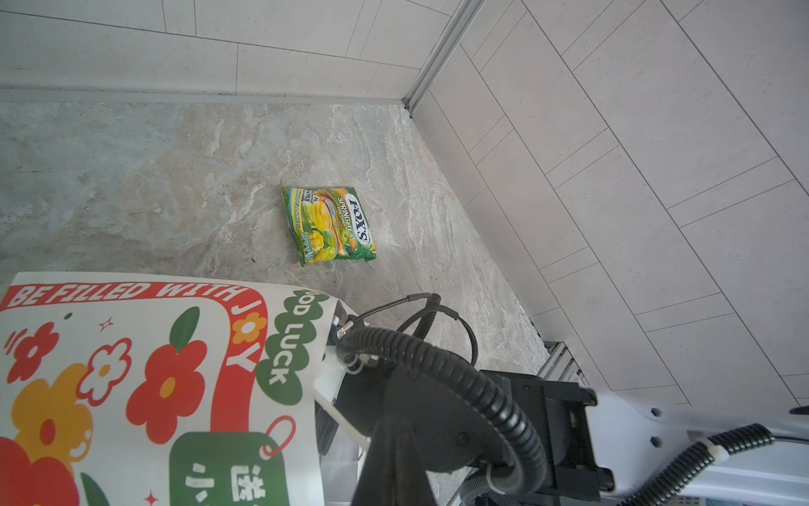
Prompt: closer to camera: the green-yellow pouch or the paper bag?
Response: paper bag

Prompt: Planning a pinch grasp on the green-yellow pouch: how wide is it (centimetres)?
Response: 13.5

